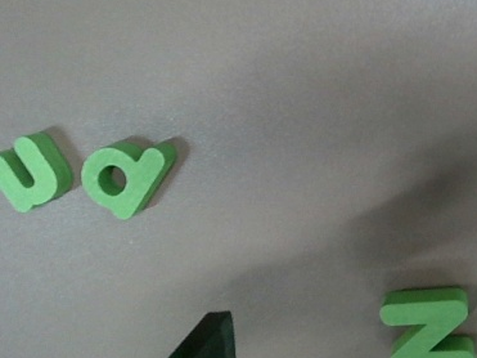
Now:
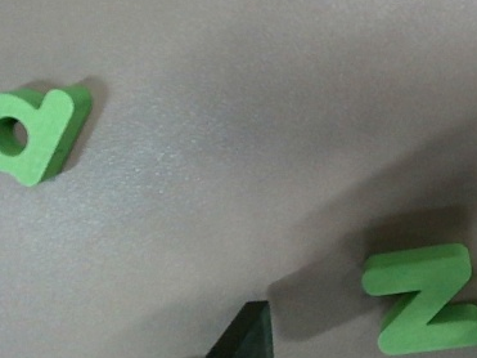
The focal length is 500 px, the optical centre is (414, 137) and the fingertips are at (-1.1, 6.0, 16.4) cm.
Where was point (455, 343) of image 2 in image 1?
out of view
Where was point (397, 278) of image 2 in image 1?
[408, 313]
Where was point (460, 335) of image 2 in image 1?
out of view
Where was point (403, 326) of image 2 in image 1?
[410, 351]
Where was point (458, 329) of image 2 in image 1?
[455, 356]
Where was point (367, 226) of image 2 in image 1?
[386, 268]
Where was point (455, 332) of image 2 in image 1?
out of view
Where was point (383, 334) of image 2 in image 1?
[394, 357]
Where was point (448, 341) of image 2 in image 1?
out of view
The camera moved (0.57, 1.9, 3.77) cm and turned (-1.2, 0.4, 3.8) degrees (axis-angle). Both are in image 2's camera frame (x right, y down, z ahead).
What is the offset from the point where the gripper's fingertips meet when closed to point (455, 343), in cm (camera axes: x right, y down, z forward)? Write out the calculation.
Match in image 1: out of view, so can't triangulate
Depth by eye ≈ 14.5 cm
Right of the camera = (x - centre x) · depth / focal length = (455 - 414) · 14.5 / 500 = 1.2 cm
Down from the camera = (y - centre y) · depth / focal length = (343 - 137) · 14.5 / 500 = 6.0 cm
Offset = (right, down, depth) - fingertips = (1.2, 6.0, 14.5) - (-1.1, 6.0, 16.4) = (2.3, 0.0, -1.9) cm
Between the fingers? maybe
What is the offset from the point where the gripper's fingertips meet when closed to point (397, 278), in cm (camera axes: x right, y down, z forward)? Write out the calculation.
Match in image 1: (408, 313)
Lens distortion: small
With the camera's turn undone = (408, 313) rotated by (1.2, -0.4, -3.8) degrees = (416, 301)
Disparity in y = 301 - 278 = 23 px
Pixels from centre = 301 - 137 = 164 px
Depth = (focal length · move down - pixels from centre · move ahead) / disparity = (500 · 1.9 - 164 · 3.77) / 23 = (950 - 618.28) / 23 = 331.72 / 23 = 14.4 cm
Right of the camera = (x - centre x) · depth / focal length = (397 - 414) · 14.4 / 500 = -0.5 cm
Down from the camera = (y - centre y) · depth / focal length = (278 - 137) · 14.4 / 500 = 4.1 cm
Offset = (right, down, depth) - fingertips = (-0.5, 4.1, 14.4) - (-1.1, 6.0, 16.4) = (0.6, -1.9, -2.0) cm
Between the fingers? no
